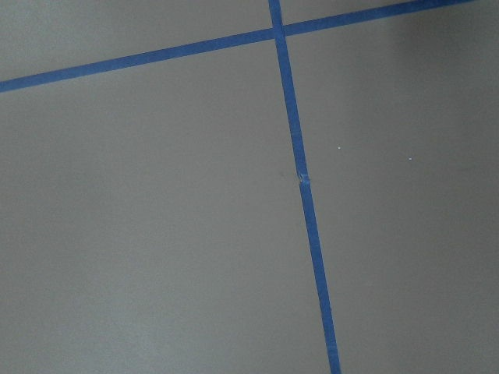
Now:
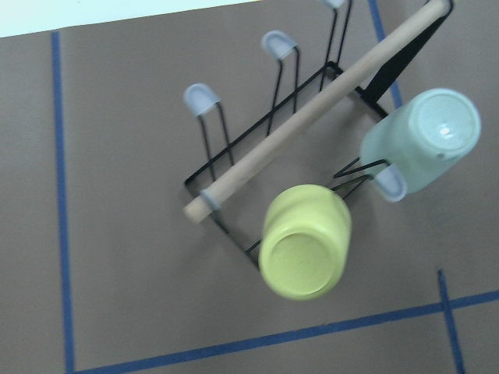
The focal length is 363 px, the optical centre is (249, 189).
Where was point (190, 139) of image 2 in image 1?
out of view
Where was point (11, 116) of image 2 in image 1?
out of view
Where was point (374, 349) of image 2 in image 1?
out of view
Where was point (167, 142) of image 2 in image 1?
out of view
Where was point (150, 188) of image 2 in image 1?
out of view
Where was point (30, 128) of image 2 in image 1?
out of view
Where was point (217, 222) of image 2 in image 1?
out of view
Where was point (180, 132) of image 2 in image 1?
out of view
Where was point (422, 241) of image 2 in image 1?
out of view
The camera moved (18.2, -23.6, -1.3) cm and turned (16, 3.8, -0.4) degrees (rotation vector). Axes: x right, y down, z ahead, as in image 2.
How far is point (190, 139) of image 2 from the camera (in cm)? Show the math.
Match in image 1: out of view, so can't triangulate
Depth by eye ≈ 42.3 cm
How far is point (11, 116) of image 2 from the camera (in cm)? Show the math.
Match in image 1: out of view, so can't triangulate
Depth by eye ≈ 42.4 cm
